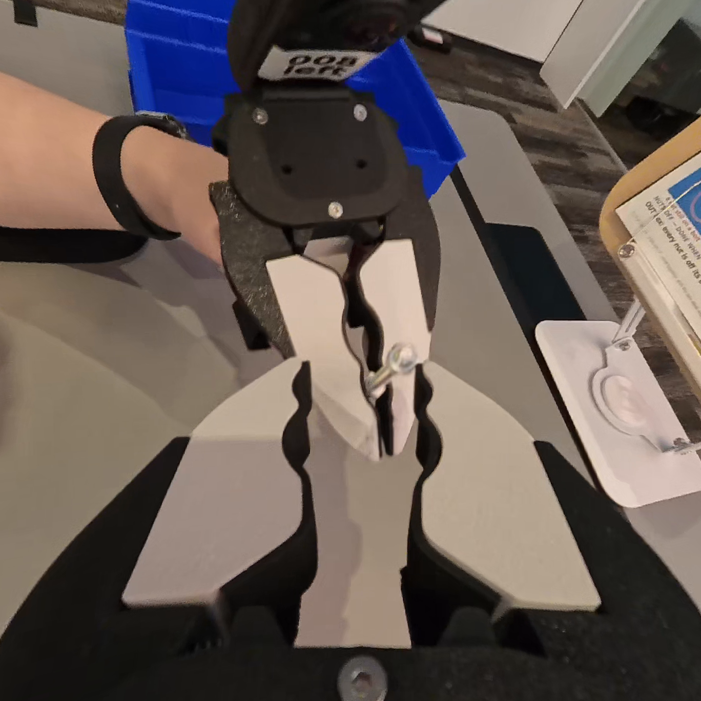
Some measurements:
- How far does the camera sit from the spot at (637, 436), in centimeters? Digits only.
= 44.5
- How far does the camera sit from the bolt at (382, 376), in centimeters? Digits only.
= 15.8
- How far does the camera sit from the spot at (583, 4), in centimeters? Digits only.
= 284.5
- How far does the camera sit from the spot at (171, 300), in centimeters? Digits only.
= 36.5
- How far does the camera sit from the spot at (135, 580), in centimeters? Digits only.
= 6.1
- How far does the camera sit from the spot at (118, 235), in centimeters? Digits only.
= 36.6
